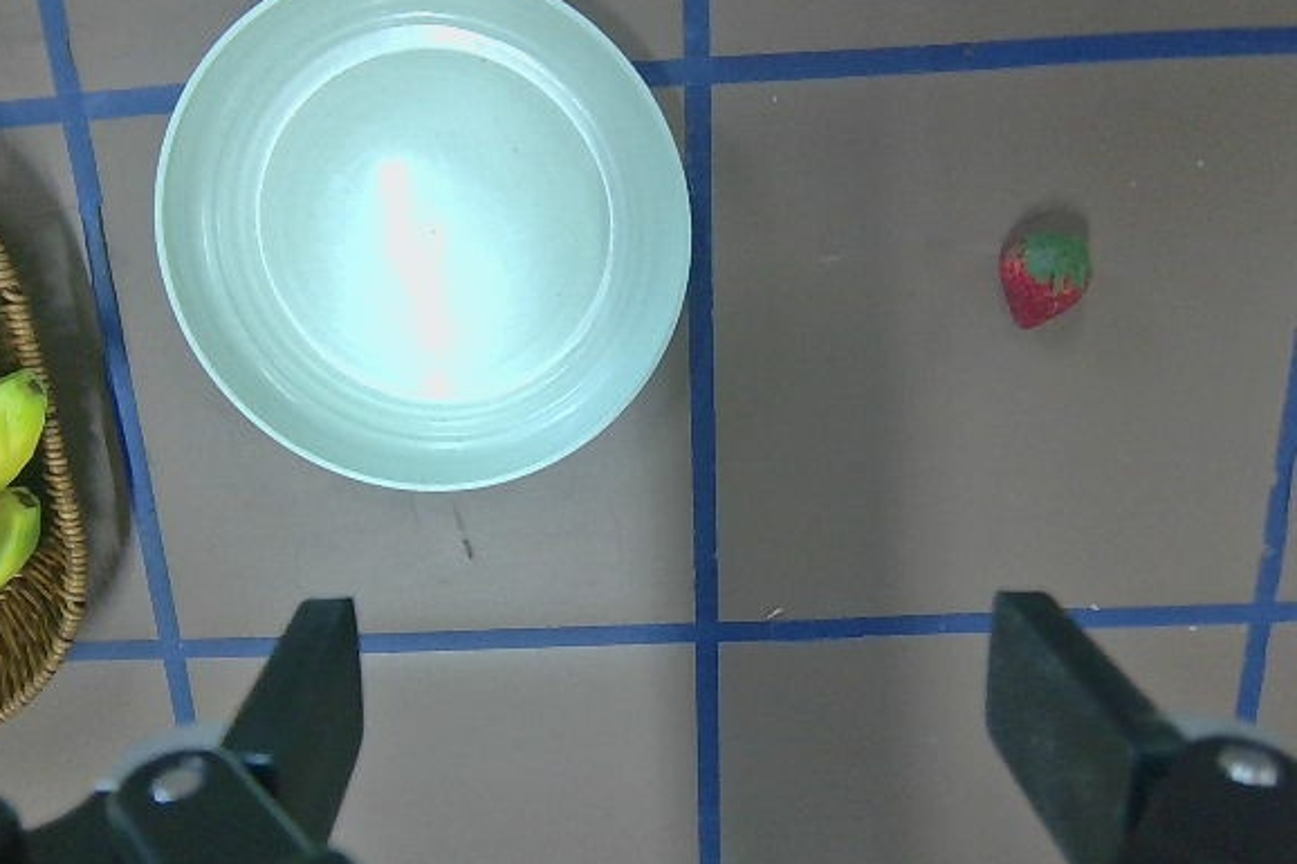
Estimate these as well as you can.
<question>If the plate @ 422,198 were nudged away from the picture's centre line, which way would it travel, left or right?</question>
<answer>left</answer>
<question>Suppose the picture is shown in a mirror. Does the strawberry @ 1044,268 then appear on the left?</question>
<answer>yes</answer>
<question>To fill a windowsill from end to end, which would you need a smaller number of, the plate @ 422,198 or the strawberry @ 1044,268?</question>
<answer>the plate</answer>
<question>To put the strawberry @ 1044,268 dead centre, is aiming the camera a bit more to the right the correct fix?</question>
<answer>yes</answer>
